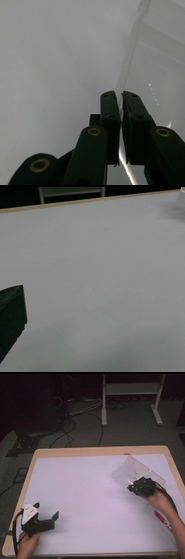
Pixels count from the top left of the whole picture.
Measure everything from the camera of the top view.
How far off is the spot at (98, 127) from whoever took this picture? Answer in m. approximately 0.075 m
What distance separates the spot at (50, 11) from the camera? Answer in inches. approximately 7.3 in
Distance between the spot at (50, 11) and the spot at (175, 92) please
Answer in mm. approximately 156 mm
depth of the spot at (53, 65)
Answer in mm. approximately 162 mm
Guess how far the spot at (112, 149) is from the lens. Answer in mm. approximately 79 mm
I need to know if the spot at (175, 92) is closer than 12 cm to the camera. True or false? false
